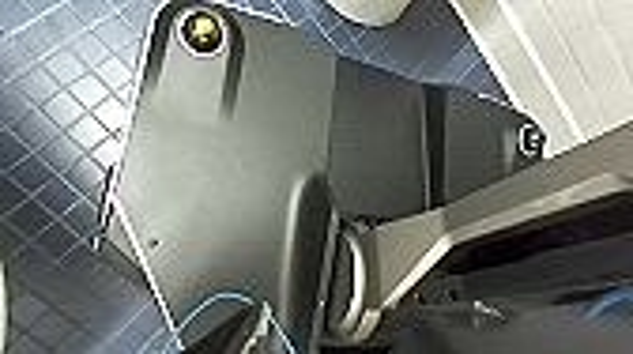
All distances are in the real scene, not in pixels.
[INFO] straight-line distance the point at [261, 28] to the point at [476, 118]: 0.373 m.
[INFO] larger camera distance the dark blue tiled floor at pixel [58, 103] or the point at [307, 254]: The dark blue tiled floor at pixel [58, 103].
[INFO] measured distance the point at [307, 254] to the dark blue tiled floor at pixel [58, 103]: 0.530 m.
[INFO] the point at [476, 118] vs the point at [261, 28] closest: The point at [261, 28].
[INFO] nearest pick (the point at [310, 333], the point at [499, 65]): The point at [310, 333].
[INFO] the point at [604, 77] z distance from camera: 0.836 m.
[INFO] the point at [604, 77]–the point at [209, 80] distance: 0.972 m.
[INFO] distance from the point at [499, 65] to the point at [310, 333]: 0.983 m.
